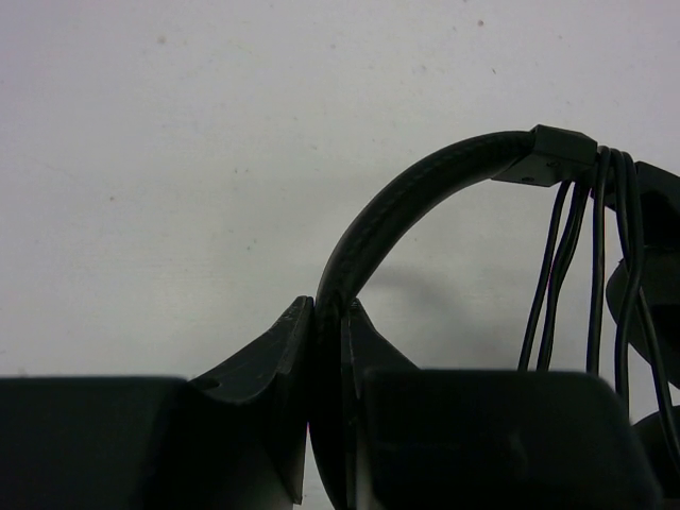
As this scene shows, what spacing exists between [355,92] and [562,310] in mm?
225

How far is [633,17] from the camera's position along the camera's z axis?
363 millimetres

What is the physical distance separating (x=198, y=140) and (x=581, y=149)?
0.824 feet

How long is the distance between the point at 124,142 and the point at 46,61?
0.091 metres

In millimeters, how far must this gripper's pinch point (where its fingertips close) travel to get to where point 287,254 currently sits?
145

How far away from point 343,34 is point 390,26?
0.133ft

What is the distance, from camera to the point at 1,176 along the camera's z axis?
0.930 ft

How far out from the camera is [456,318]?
0.290 metres

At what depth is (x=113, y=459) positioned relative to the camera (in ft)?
0.100

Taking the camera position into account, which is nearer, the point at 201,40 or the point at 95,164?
the point at 95,164

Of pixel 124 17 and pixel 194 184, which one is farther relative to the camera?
pixel 124 17

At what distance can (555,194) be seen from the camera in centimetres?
31.7

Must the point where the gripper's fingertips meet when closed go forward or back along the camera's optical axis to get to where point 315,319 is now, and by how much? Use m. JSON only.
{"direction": "back", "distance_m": 0.019}

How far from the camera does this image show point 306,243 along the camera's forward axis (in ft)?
0.958

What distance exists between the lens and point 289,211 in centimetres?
29.6

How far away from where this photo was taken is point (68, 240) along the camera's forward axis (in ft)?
0.912

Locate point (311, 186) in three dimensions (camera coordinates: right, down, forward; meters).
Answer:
(-0.022, -0.054, 0.302)

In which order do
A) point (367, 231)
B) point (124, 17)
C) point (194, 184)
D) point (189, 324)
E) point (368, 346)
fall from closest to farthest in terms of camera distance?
point (368, 346)
point (367, 231)
point (189, 324)
point (194, 184)
point (124, 17)

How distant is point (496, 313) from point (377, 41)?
0.233 meters

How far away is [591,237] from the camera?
31.2 centimetres

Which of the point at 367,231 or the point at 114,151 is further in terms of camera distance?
the point at 114,151

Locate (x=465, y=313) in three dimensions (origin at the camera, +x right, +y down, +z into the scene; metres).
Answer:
(0.086, 0.037, 0.291)

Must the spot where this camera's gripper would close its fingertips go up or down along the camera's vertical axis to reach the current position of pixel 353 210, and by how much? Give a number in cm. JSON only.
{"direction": "up", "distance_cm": 5.2}

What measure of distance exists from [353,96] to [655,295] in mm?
242

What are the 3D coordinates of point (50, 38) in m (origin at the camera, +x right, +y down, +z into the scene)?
(-0.221, -0.168, 0.310)

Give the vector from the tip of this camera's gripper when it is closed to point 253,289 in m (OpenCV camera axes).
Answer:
(-0.055, 0.003, 0.132)

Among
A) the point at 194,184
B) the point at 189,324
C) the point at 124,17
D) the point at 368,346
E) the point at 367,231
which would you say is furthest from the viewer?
the point at 124,17
